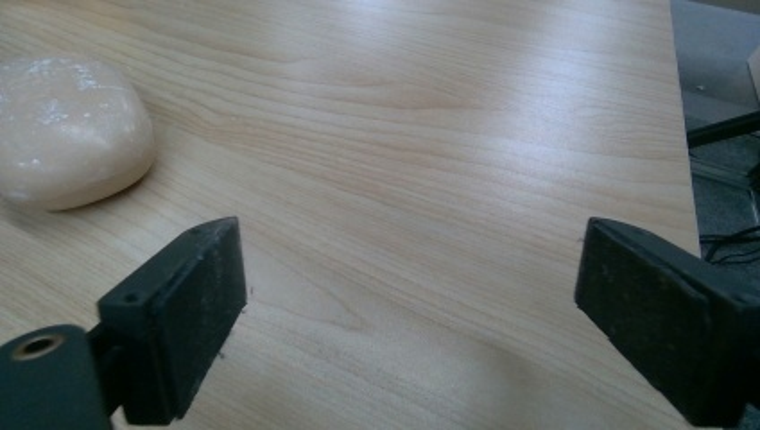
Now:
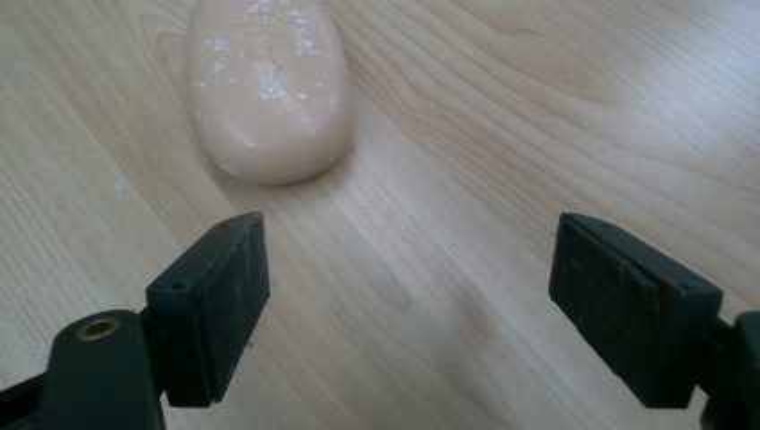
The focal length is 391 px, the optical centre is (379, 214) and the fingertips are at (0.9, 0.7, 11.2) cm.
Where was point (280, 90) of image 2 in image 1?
[63, 114]
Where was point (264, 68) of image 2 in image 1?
[45, 103]
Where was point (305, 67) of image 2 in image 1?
[89, 96]
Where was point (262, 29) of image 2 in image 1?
[43, 80]
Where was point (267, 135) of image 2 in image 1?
[54, 149]
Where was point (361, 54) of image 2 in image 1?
[162, 101]
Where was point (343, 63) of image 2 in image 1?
[131, 93]
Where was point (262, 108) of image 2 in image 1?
[45, 130]
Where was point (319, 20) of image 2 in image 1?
[103, 69]
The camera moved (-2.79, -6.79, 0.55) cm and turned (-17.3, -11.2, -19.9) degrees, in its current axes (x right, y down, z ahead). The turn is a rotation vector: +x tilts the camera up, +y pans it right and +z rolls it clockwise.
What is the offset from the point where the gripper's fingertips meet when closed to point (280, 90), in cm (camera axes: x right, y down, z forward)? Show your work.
In image 1: (63, 114)
Lens distortion: small
Without the rotation = (63, 114) rotated by (17.3, 11.2, 19.9) degrees = (205, -102)
Parallax in y = -102 - 90 = -192 px
Pixels from centre = -102 - 214 = -316 px
Depth = (focal length * move down - pixels from centre * move ahead) / parallax = (391 * (-6.79) - (-316) * 0.55) / (-192) = (-2654.89 - (-173.8)) / (-192) = -2481.09 / (-192) = 12.9 cm
Right of the camera = (x - centre x) * depth / focal length = (280 - 379) * 12.9 / 391 = -3.3 cm
Down from the camera = (y - centre y) * depth / focal length = (90 - 214) * 12.9 / 391 = -4.1 cm
Offset = (right, down, depth) - fingertips = (-3.3, -4.1, 12.9) - (0.9, 0.7, 11.2) = (-4.2, -4.8, 1.7) cm
Would closing now pinch that exact spot? no
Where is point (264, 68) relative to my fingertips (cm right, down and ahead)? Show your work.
In image 1: (45, 103)
Lens distortion: small
Without the rotation = (45, 103) rotated by (17.3, 11.2, 19.9) degrees = (191, -119)
Parallax in y = -119 - 68 = -187 px
Pixels from centre = -119 - 214 = -333 px
Depth = (focal length * move down - pixels from centre * move ahead) / parallax = (391 * (-6.79) - (-333) * 0.55) / (-187) = (-2654.89 - (-183.15)) / (-187) = -2471.74 / (-187) = 13.2 cm
Right of the camera = (x - centre x) * depth / focal length = (264 - 379) * 13.2 / 391 = -3.9 cm
Down from the camera = (y - centre y) * depth / focal length = (68 - 214) * 13.2 / 391 = -4.9 cm
Offset = (right, down, depth) - fingertips = (-3.9, -4.9, 13.2) - (0.9, 0.7, 11.2) = (-4.8, -5.6, 2.0) cm
Would closing now pinch that exact spot? no
